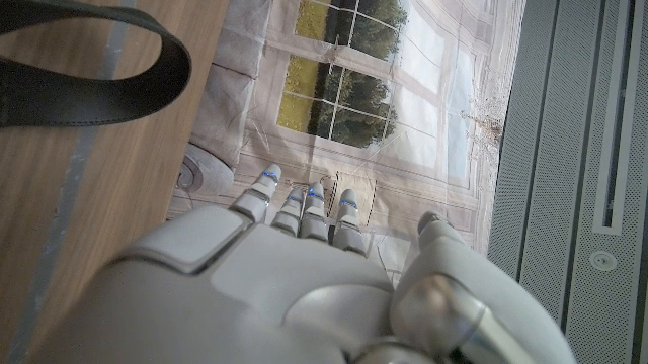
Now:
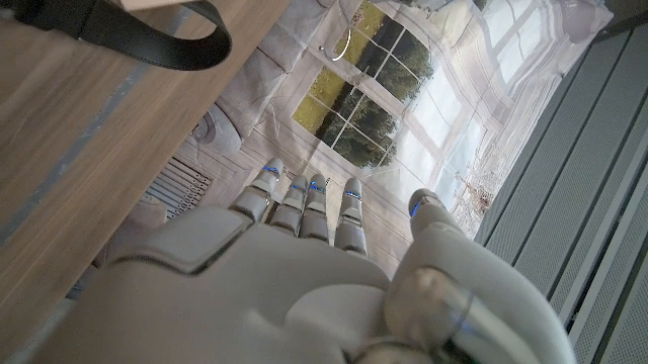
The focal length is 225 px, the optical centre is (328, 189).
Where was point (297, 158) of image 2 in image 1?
[297, 164]
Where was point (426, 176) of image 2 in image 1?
[434, 128]
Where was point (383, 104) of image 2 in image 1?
[367, 70]
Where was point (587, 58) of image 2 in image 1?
out of view
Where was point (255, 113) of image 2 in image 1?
[236, 136]
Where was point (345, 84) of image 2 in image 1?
[320, 65]
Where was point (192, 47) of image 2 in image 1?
[141, 83]
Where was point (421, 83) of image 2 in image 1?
[399, 31]
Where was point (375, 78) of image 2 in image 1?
[349, 45]
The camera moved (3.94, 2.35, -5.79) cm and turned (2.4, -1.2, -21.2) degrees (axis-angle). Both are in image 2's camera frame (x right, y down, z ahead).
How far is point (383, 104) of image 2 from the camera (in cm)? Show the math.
Match in image 1: (367, 70)
Lens distortion: small, but non-square pixels can throw off triangulation
Depth by eye ≈ 58.3 cm
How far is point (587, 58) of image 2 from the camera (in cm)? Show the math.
Match in image 1: out of view, so can't triangulate
Depth by eye ≈ 161.4 cm
